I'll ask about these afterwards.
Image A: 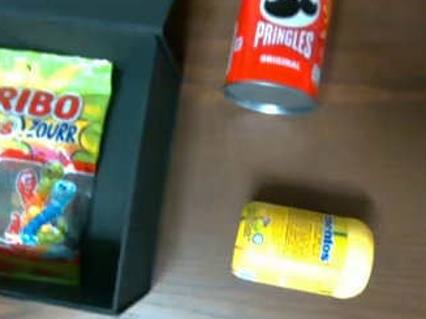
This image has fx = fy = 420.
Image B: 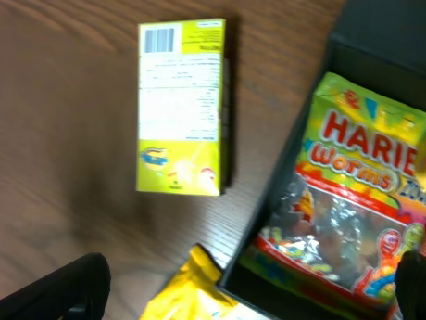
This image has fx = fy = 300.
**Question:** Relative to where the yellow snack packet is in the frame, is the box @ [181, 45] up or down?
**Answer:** up

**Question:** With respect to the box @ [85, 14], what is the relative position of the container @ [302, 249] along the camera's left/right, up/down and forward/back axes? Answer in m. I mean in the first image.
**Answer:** 0.139 to the right; 0.150 down; 0.011 forward

